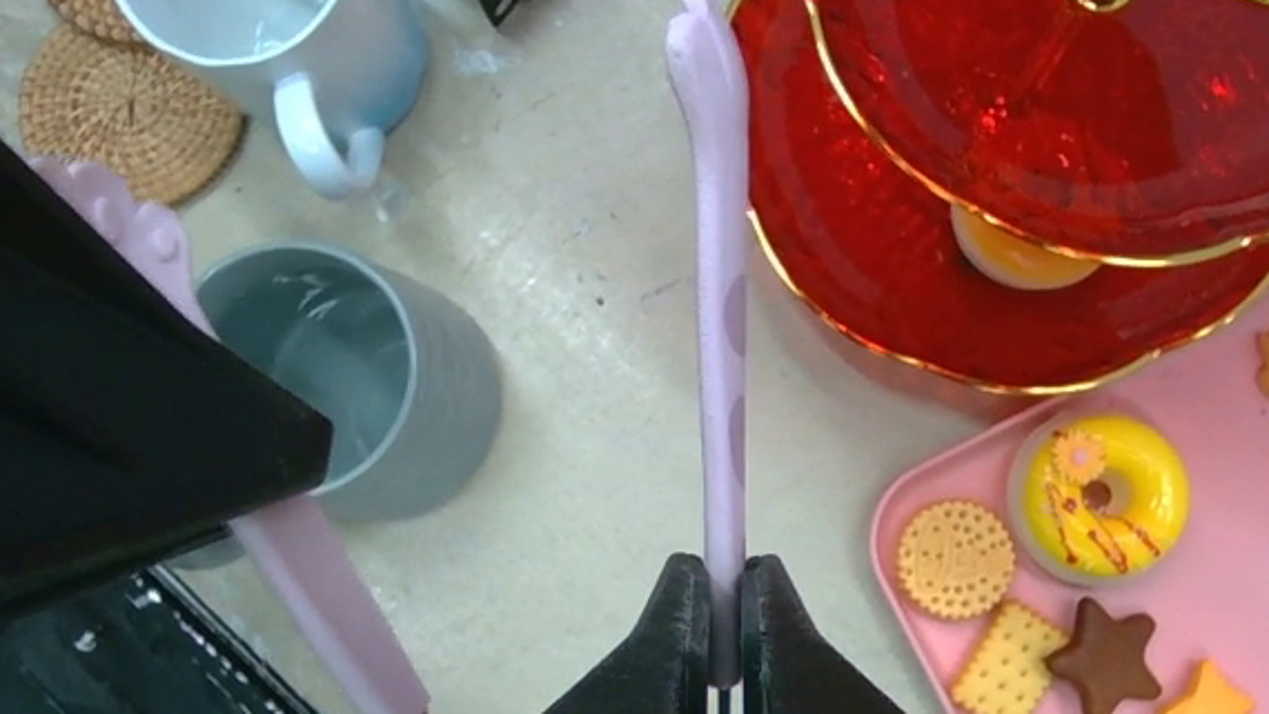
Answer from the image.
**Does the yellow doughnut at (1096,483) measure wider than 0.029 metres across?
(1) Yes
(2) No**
(1) Yes

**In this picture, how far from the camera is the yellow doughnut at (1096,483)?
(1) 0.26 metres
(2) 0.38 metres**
(2) 0.38 metres

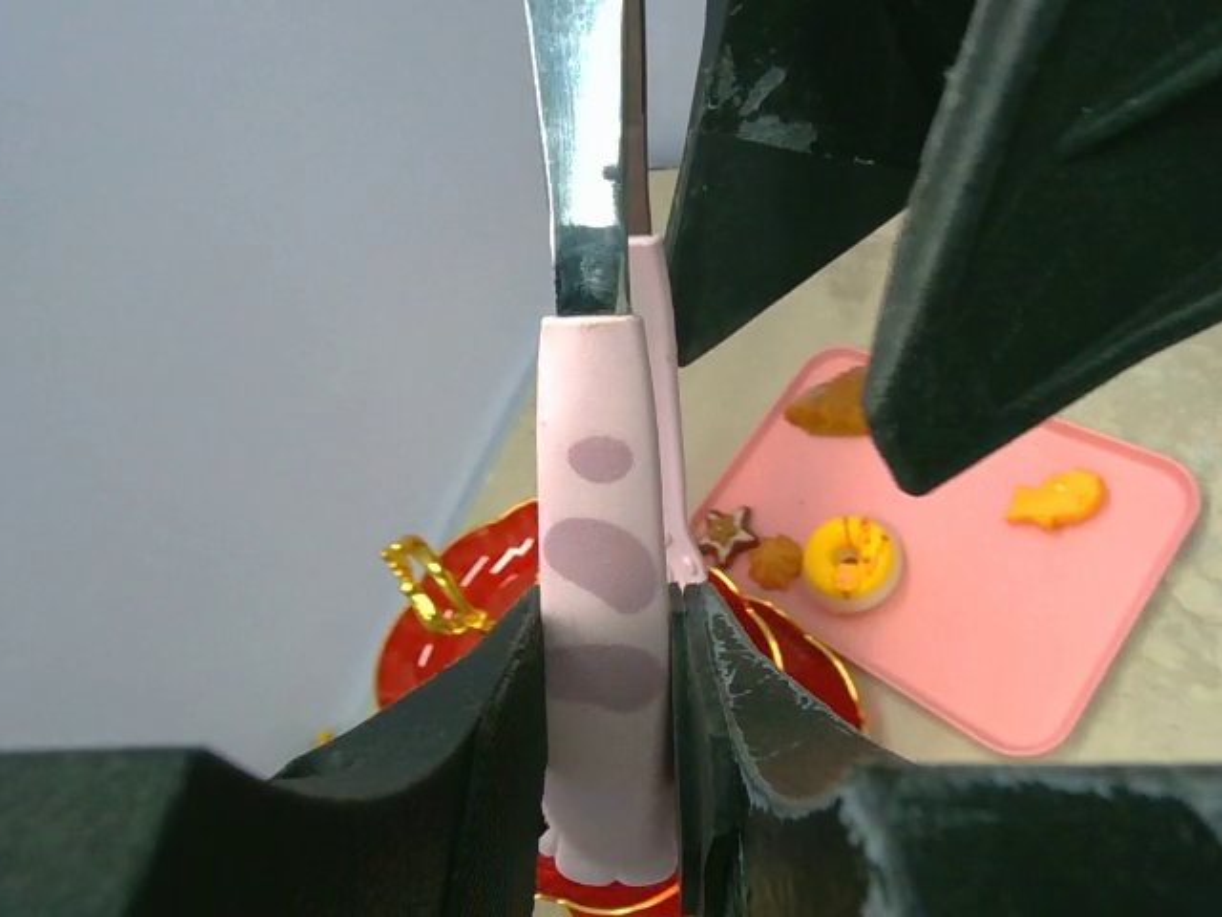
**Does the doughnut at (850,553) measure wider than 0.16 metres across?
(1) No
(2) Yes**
(1) No

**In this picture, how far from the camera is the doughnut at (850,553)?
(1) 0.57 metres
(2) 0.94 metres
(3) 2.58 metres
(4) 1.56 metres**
(1) 0.57 metres

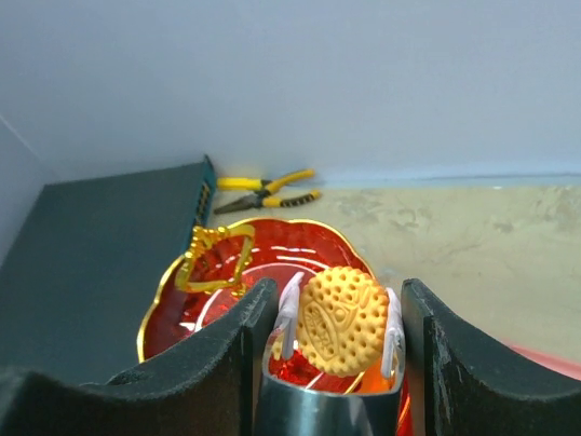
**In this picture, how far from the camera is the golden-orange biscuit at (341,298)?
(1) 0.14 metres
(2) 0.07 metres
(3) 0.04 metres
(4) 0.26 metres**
(1) 0.14 metres

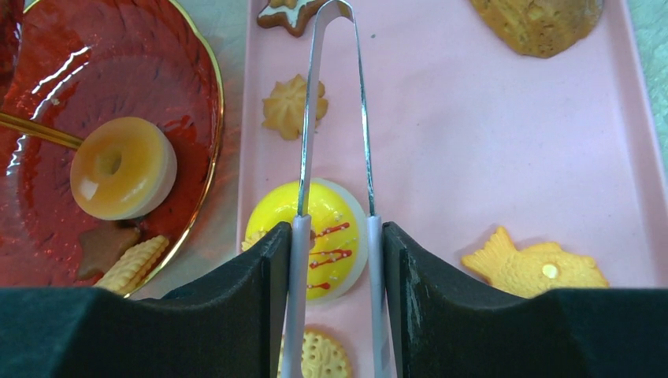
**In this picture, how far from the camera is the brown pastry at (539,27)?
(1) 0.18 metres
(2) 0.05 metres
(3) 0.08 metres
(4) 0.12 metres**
(1) 0.18 metres

